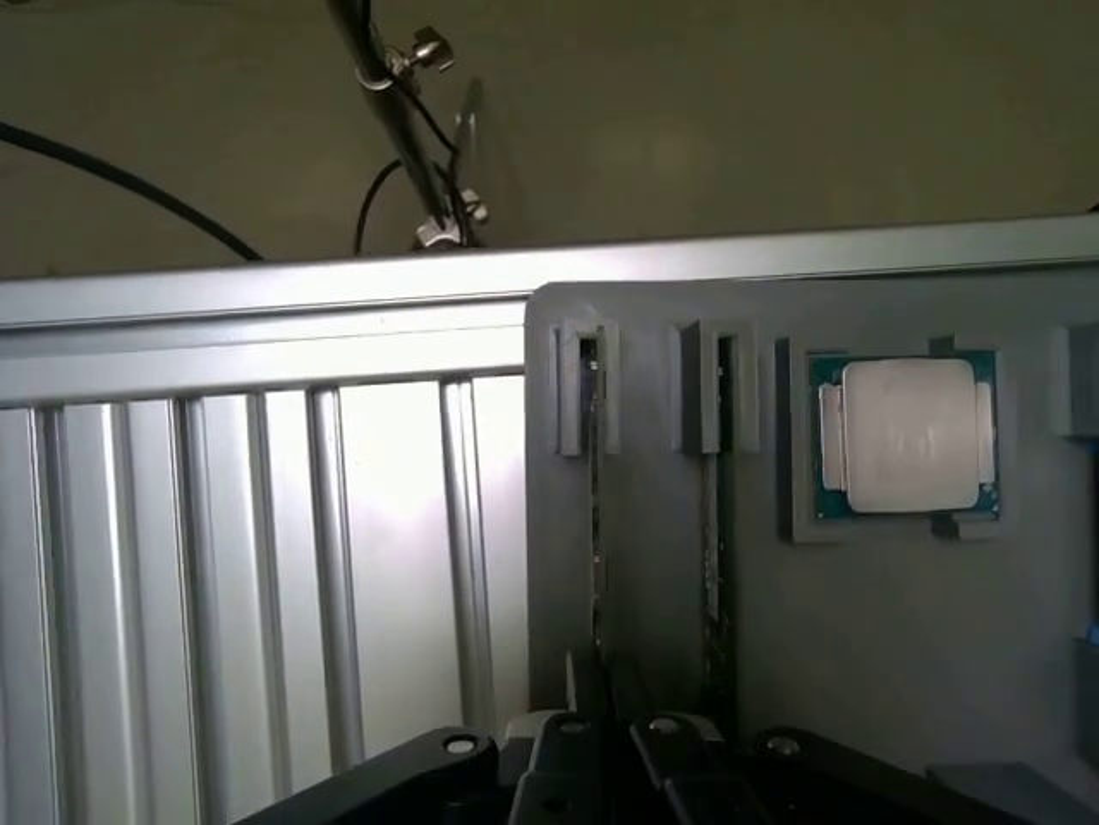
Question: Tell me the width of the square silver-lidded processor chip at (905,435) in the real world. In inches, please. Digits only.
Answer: 2.1

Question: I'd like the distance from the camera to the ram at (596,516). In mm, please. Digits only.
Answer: 186

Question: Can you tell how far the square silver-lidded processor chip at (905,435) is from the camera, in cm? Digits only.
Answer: 18.3

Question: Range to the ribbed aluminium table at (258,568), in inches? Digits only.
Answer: 7.9

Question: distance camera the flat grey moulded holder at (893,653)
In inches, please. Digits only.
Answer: 7.7

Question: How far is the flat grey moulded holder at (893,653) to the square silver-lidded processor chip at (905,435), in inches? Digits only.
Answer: 2.6

